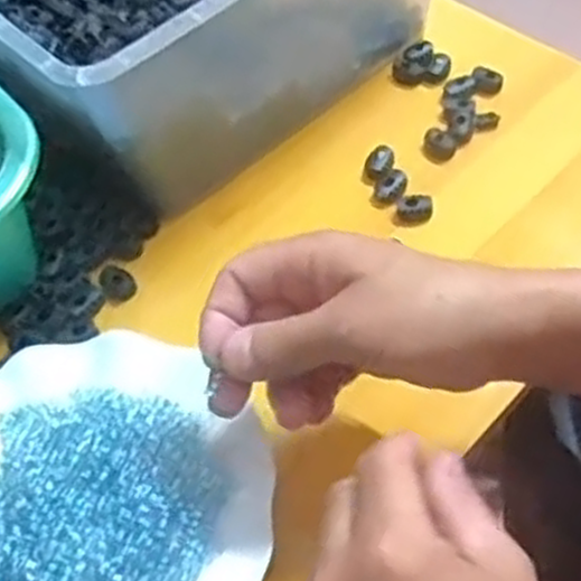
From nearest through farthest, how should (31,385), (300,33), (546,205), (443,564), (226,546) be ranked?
(443,564) → (226,546) → (31,385) → (546,205) → (300,33)

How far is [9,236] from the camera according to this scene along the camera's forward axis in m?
0.519

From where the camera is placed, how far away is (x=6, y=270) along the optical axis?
1.705 feet

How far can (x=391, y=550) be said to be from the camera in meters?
0.289

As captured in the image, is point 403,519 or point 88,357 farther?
point 88,357

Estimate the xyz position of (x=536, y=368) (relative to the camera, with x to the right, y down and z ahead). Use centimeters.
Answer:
(10.5, 3.4, 36.6)

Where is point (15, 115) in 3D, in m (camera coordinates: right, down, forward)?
(-0.140, -0.091, 0.478)

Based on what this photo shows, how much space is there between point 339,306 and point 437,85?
0.948 feet

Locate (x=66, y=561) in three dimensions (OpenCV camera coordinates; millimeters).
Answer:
(-98, 121, 414)

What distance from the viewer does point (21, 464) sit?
44.7 centimetres

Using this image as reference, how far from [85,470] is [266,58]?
285mm

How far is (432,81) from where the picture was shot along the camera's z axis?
0.594 metres

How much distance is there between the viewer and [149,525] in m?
0.414

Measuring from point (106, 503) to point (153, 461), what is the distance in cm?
2.7

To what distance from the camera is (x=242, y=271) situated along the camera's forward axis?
0.389m

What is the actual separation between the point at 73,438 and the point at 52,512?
3.7 centimetres

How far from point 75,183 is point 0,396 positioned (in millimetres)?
160

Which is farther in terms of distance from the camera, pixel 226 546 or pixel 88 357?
pixel 88 357

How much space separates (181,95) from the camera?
511 millimetres

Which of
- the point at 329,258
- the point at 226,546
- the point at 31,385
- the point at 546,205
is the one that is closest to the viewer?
the point at 329,258

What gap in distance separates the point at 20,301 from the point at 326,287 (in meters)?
0.225

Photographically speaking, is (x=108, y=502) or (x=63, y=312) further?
(x=63, y=312)

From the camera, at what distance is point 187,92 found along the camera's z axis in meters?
0.516
